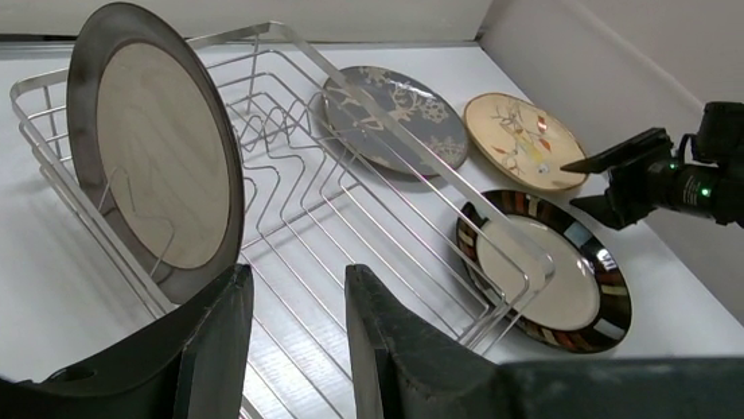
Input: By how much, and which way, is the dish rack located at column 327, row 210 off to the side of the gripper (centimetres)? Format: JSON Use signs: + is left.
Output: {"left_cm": -1.8}
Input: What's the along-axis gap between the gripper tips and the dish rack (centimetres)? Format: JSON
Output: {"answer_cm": 28.8}
